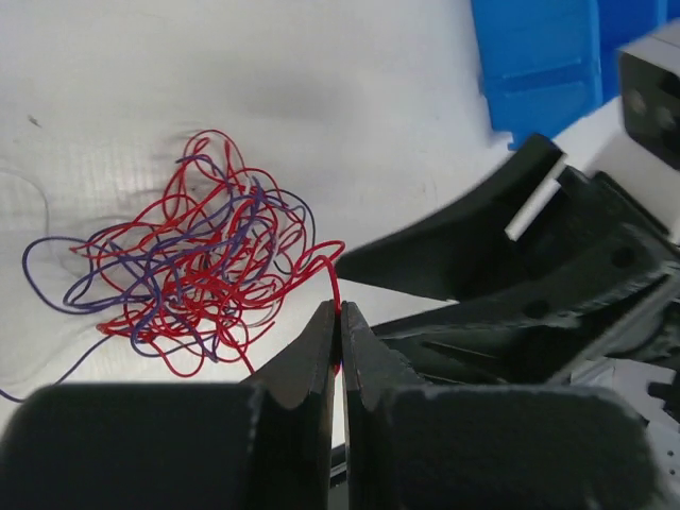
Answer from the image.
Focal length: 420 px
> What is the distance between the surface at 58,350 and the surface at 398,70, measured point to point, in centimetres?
32.7 cm
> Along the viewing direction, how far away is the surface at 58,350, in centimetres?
23.8 cm
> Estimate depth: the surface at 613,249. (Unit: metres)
0.146 m
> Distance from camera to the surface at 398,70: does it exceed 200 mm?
yes
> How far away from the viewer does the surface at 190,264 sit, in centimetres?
26.6 cm
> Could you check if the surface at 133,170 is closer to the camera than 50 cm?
yes
